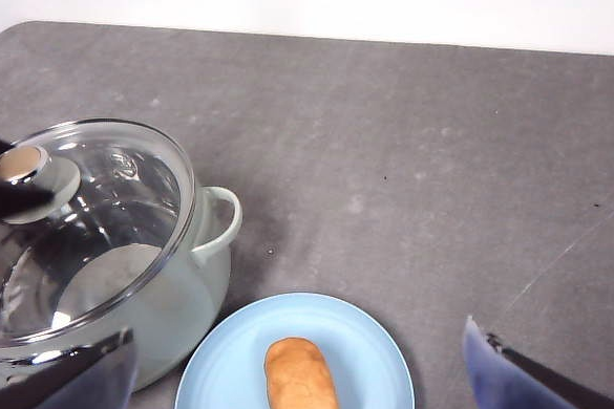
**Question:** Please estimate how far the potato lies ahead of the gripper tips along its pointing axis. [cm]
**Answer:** 18.9 cm

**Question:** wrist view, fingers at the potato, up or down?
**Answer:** down

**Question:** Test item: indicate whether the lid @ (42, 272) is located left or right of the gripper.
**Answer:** left

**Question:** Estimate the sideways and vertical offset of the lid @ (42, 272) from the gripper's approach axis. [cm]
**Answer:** left 26.5 cm, down 12.3 cm

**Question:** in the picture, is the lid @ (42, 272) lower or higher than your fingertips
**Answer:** higher

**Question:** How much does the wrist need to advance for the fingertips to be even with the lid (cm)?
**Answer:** 32.7 cm

